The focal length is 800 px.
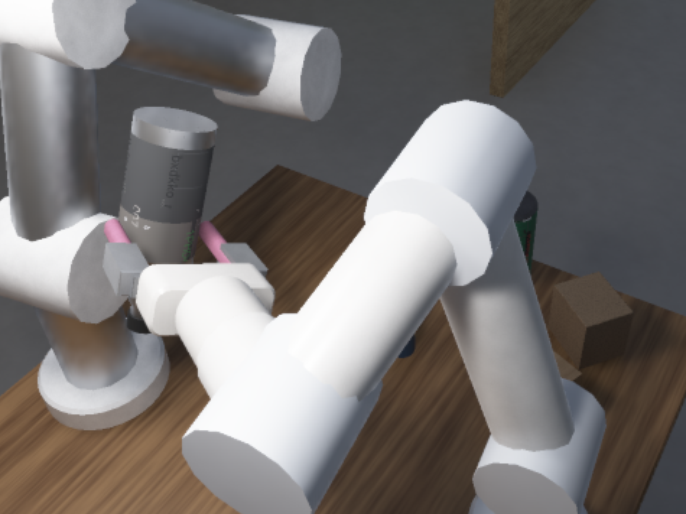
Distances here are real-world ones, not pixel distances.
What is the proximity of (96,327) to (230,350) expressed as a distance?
371mm

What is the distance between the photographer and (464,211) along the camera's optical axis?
1.501 ft

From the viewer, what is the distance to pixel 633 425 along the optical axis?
2.723 ft

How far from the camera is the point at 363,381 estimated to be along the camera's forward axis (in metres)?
0.467

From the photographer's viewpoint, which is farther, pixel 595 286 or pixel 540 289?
pixel 540 289

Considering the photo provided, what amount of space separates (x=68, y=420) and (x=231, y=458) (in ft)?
1.607

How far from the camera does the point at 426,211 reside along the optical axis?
47.1cm

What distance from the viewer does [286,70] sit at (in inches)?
32.95

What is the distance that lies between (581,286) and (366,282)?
0.485 metres

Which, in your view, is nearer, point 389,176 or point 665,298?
point 389,176

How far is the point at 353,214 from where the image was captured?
1112 millimetres

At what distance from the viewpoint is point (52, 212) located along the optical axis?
0.735 metres

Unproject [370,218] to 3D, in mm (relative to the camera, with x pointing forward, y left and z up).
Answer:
(498, -17, 24)

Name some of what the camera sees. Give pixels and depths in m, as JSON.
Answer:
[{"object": "bottle", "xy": [165, 188], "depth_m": 0.649}]

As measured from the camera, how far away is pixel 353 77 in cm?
277.3

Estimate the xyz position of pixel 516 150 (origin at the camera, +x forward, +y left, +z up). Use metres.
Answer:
(0.499, -0.110, 0.067)

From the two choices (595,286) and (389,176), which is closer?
(389,176)

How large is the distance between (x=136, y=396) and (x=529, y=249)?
18.59 inches
